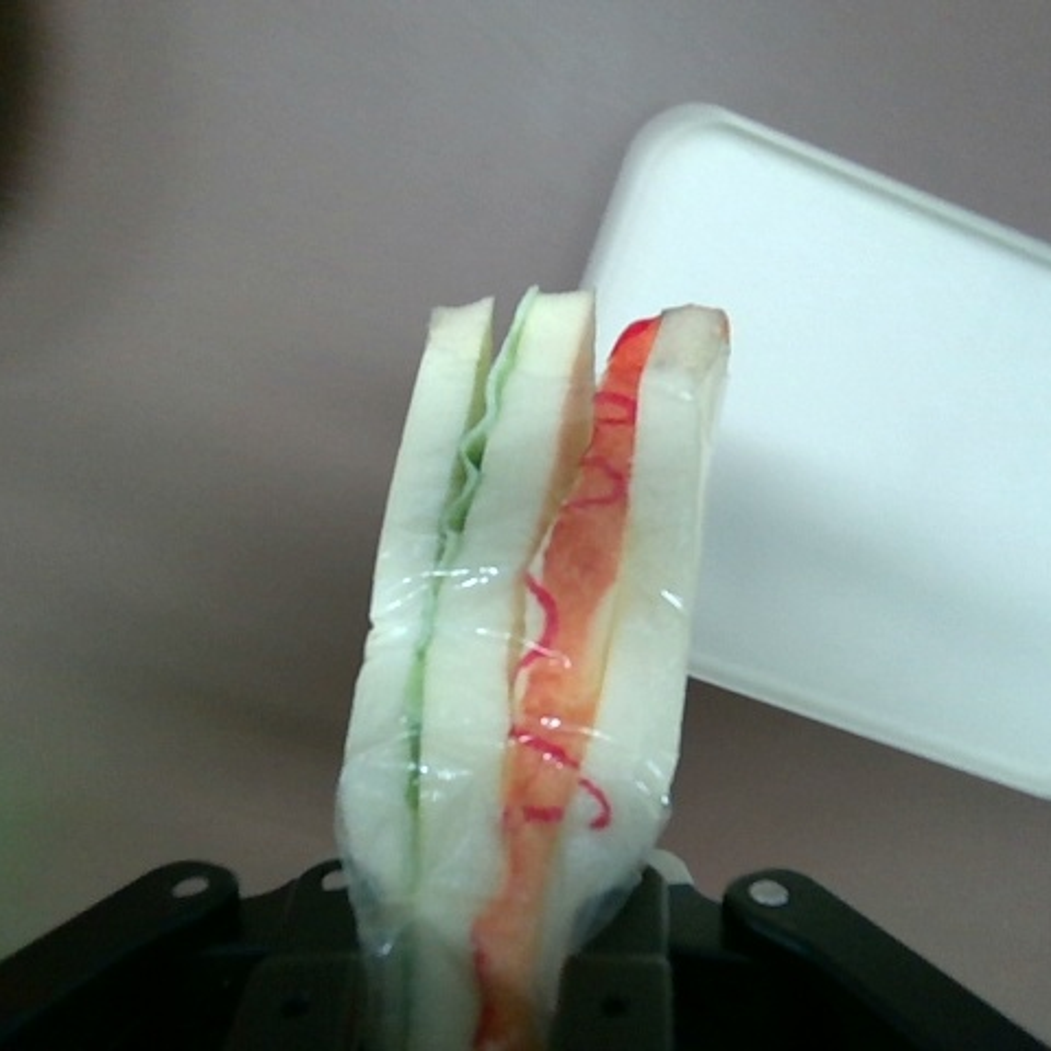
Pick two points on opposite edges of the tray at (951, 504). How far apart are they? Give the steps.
Physical size ≈ 27.0 cm
Edge pixels: (801, 713), (1003, 228)
Size in pixels = sqrt((1003 - 801)^2 + (713 - 228)^2) = 525 px
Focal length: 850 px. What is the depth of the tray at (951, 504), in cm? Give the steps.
Depth = focal length * physical size / size in pixels = 850 * 27.0 / 525 = 43.7 cm
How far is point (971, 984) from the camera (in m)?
0.552
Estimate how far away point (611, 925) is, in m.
0.101
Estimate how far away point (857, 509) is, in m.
0.442
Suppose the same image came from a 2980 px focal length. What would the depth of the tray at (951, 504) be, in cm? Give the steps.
Depth = focal length * physical size / size in pixels = 2980 * 27.0 / 525 = 153.3 cm
